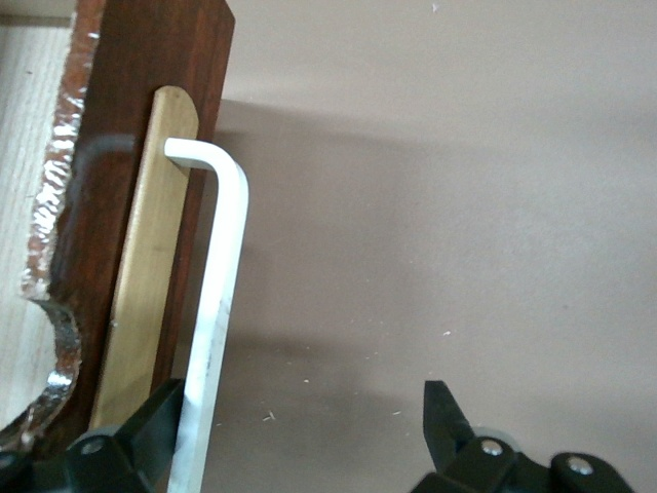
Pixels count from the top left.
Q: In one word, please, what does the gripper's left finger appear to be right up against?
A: Handle
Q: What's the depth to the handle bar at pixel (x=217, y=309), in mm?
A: 141 millimetres
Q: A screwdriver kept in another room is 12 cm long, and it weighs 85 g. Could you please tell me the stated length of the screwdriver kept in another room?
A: The screwdriver is stated to be 12 cm long.
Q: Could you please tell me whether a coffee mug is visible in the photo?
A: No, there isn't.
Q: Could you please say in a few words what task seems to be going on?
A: Reaching for or gripping a handle
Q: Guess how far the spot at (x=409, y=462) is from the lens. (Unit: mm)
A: 262 millimetres
